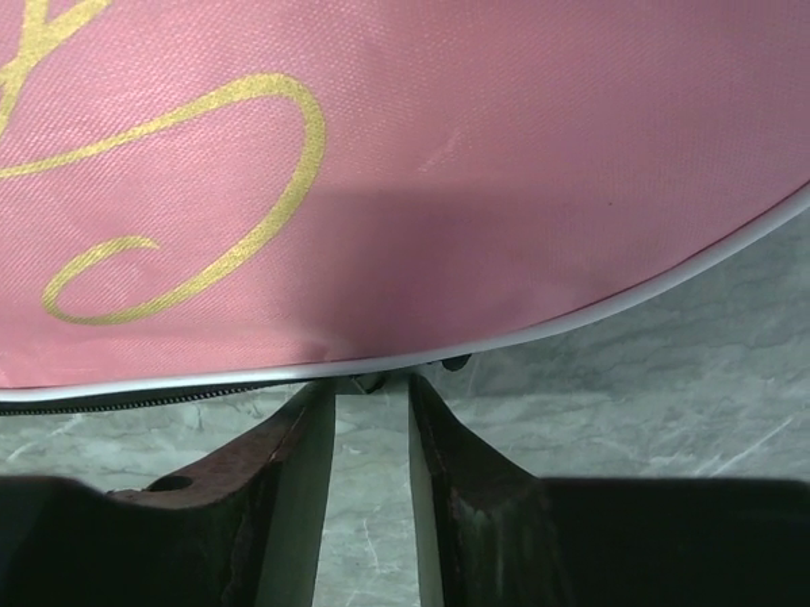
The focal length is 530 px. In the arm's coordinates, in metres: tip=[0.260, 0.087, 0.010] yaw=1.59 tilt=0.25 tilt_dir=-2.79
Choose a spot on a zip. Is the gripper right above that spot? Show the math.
Zip: pixel (148, 394)
Spot straight below the gripper: (369, 385)
Offset right in the image ~ -0.050 m
Offset up in the image ~ 0.015 m
Image right, in the arm's axes = (cos(yaw), sin(yaw)) = (cos(1.59), sin(1.59)) = (-0.019, 1.000)
Image up, in the arm's axes = (-sin(yaw), cos(yaw)) = (-1.000, -0.019)
Move = offset right * image right + offset up * image up = -0.050 * (-0.019, 1.000) + 0.015 * (-1.000, -0.019) = (-0.014, -0.050) m
New position = tip + move = (0.260, 0.087) + (-0.014, -0.050) = (0.246, 0.037) m
Length of the move = sqrt((-0.014)**2 + (-0.050)**2) = 0.052 m
Lined up (within 0.02 m)? 0.052 >= 0.02, so no
